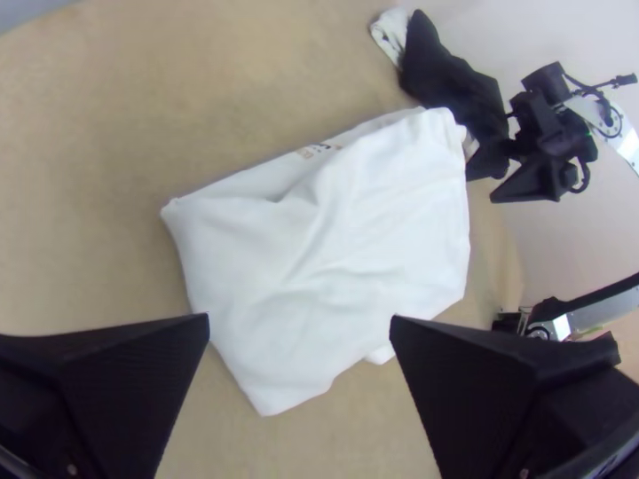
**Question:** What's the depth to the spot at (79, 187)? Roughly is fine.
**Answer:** 15 cm.

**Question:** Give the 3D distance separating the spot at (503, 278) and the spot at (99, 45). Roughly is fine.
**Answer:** 72 cm.

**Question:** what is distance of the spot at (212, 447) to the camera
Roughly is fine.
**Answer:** 18 cm.

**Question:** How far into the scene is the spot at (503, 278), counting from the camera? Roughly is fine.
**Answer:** 55 cm.

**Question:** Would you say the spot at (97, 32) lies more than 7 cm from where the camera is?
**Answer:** Yes.

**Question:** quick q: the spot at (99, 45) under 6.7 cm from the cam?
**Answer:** No.

